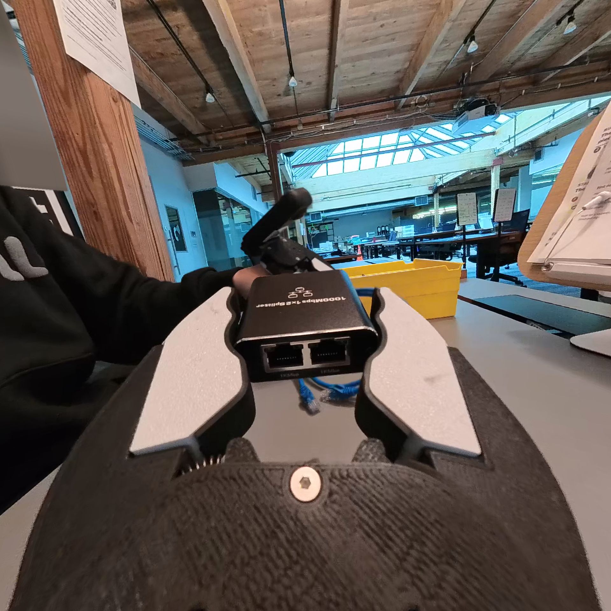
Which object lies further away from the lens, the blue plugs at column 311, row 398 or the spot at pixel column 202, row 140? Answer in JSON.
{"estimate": "spot at pixel column 202, row 140"}

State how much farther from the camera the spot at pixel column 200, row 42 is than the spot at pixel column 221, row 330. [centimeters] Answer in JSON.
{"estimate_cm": 297.7}

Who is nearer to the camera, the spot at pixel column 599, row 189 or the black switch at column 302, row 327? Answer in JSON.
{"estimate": "black switch at column 302, row 327"}

